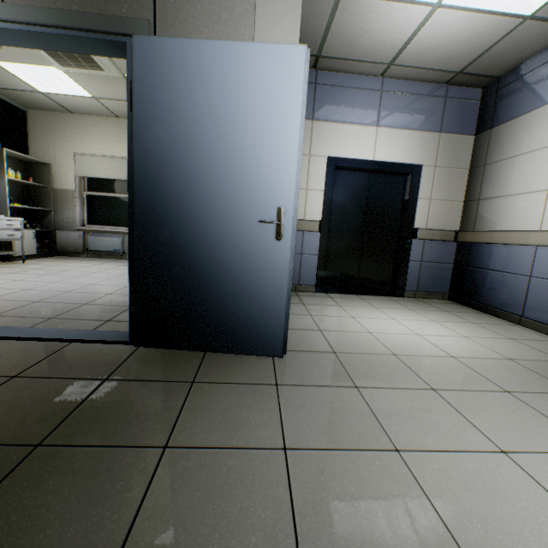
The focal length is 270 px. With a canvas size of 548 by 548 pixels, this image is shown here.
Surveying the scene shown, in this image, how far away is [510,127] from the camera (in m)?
3.64

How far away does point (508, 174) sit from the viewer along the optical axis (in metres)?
3.64

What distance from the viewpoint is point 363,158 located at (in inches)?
166

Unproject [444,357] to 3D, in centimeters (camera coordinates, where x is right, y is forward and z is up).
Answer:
(140, 224, -68)

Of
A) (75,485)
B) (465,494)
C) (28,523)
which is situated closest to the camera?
(28,523)

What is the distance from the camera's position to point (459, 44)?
328 centimetres

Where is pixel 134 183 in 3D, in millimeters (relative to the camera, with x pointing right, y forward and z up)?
(-921, 1814, 598)

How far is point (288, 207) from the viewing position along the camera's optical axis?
1.81 m

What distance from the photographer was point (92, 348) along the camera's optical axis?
1.97m

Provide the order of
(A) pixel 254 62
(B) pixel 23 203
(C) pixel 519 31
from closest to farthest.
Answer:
(A) pixel 254 62 < (C) pixel 519 31 < (B) pixel 23 203

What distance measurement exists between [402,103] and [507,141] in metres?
1.51

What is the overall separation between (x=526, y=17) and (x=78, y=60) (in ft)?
18.5

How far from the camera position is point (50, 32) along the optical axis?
68.5 inches

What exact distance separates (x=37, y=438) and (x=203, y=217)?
1371 mm

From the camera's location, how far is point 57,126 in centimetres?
631

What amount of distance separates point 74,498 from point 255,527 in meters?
0.60

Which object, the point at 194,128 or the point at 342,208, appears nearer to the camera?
the point at 194,128

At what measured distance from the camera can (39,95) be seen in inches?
214

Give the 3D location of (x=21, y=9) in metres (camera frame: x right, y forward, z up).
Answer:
(-1.56, 1.69, 1.63)

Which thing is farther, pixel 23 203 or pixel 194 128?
pixel 23 203

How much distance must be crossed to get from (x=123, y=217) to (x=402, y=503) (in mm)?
7533

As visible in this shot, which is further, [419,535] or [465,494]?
[465,494]

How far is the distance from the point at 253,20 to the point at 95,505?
263 centimetres
